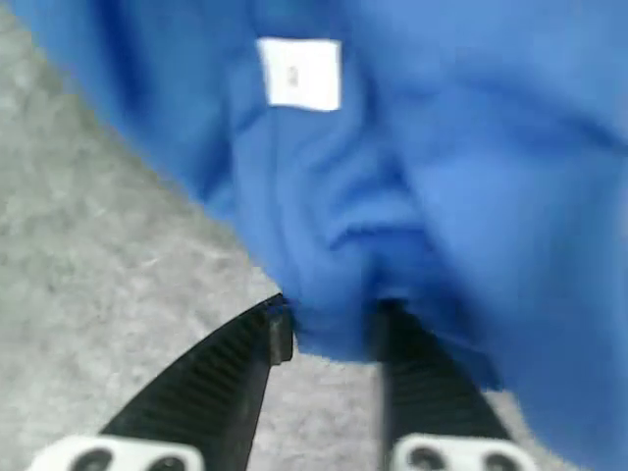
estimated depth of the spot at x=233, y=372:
10.0 cm
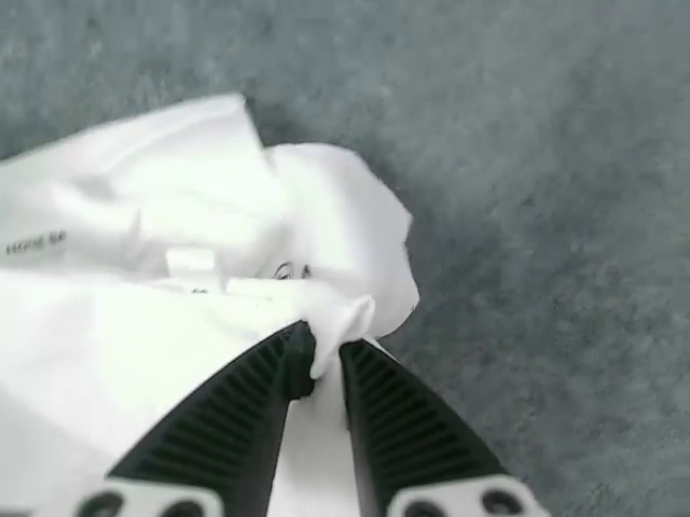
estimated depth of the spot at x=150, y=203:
16.9 cm
